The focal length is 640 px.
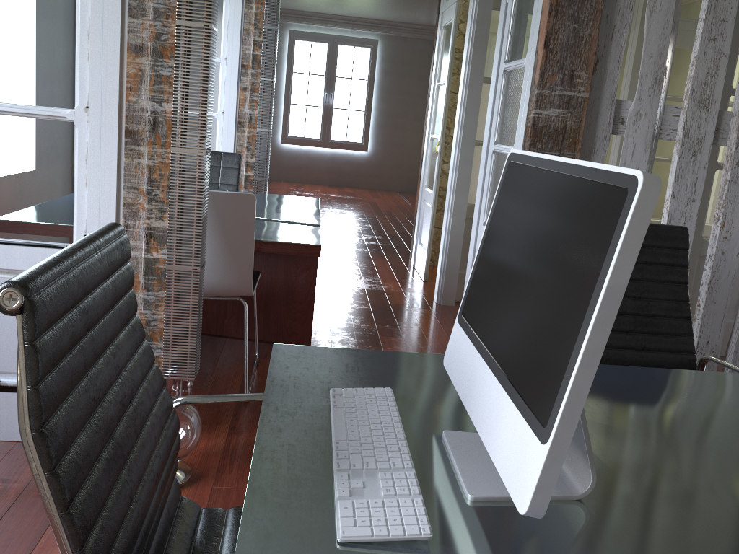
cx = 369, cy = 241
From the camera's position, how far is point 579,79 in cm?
208

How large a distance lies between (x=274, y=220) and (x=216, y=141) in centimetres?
192

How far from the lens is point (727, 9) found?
2.12 meters

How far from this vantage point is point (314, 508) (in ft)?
2.76

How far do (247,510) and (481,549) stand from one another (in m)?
0.30

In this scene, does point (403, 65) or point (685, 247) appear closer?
point (685, 247)

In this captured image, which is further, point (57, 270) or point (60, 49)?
point (60, 49)

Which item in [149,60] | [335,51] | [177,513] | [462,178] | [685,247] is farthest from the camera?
[335,51]

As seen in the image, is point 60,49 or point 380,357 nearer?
point 380,357

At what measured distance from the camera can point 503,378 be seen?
90 centimetres

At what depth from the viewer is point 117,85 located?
2.06m

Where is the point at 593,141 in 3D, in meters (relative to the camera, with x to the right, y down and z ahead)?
(0.76, -0.34, 2.16)

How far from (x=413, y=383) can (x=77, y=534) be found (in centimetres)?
69

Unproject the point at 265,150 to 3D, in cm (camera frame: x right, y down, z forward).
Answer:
(-85, -74, 522)

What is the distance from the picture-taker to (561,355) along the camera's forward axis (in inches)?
29.5

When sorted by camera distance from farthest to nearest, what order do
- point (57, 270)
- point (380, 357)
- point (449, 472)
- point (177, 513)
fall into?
point (380, 357)
point (177, 513)
point (449, 472)
point (57, 270)

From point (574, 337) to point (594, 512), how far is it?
329 millimetres

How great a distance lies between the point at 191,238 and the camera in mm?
2150

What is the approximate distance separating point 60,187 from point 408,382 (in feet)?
4.84

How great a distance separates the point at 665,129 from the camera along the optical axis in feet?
7.21

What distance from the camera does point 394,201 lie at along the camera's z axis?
10378mm

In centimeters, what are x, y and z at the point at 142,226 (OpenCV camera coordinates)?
(-76, -5, 215)

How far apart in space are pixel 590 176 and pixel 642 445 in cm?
58
